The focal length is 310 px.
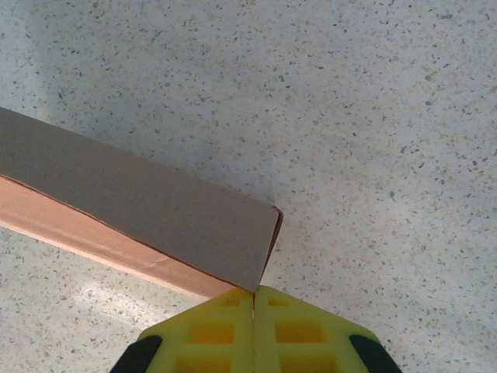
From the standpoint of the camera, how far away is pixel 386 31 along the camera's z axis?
212 mm

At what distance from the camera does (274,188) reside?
216 mm

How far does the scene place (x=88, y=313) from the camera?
0.225 m

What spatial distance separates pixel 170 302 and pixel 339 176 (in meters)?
0.151

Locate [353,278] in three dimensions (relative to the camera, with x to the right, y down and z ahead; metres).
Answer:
(0.071, 0.062, 0.210)

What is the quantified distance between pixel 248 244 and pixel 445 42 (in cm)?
21.1

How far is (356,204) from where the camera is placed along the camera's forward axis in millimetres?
211

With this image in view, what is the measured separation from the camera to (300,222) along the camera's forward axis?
0.214 m

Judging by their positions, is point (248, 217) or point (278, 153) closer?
point (248, 217)

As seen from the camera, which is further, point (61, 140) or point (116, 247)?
point (61, 140)

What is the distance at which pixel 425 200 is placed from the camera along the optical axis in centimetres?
20.7

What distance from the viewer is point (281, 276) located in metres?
0.214

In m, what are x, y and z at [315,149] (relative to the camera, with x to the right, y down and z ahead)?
(0.046, -0.029, 0.214)

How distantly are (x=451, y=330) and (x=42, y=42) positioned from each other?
0.364 m

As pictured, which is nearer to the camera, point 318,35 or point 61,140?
point 61,140

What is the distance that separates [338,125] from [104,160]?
0.156 metres

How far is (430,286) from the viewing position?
0.205 metres
